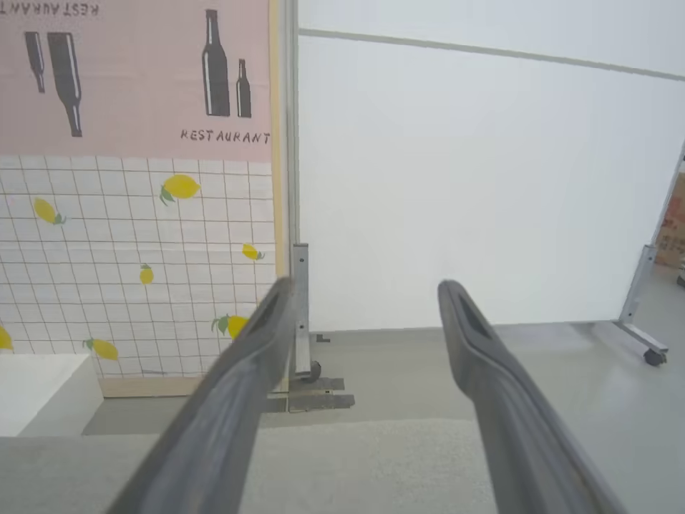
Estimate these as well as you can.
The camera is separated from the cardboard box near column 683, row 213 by 1.77 m.
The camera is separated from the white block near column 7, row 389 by 0.75 m.
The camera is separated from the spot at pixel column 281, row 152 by 0.73 m.
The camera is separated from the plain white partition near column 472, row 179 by 0.95 m.
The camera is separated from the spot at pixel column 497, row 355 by 0.08 m.
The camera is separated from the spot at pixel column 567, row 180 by 0.97 m.
